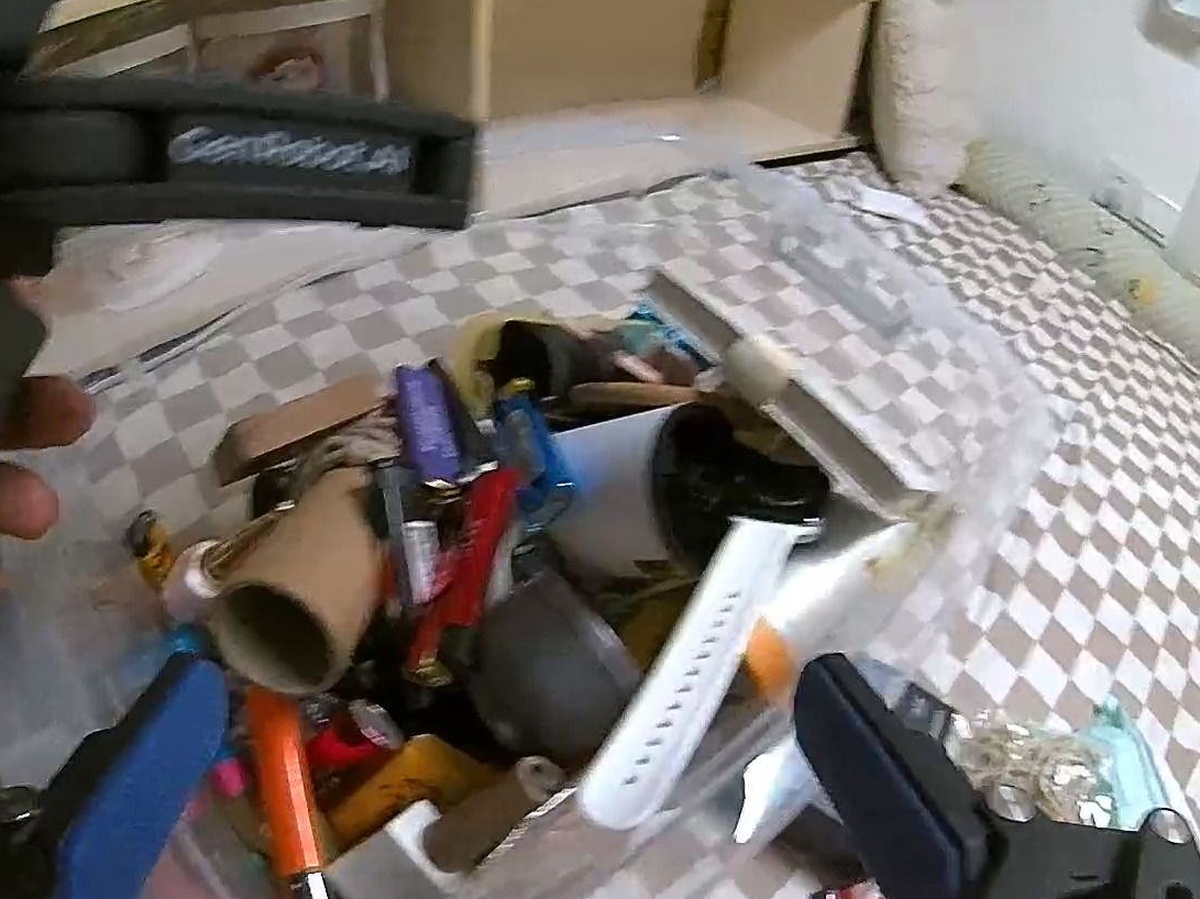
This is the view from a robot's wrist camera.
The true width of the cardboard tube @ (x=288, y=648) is 40 millimetres.
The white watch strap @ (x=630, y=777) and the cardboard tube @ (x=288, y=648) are 106 millimetres apart.
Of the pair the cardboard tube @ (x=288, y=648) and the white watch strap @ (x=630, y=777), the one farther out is the cardboard tube.
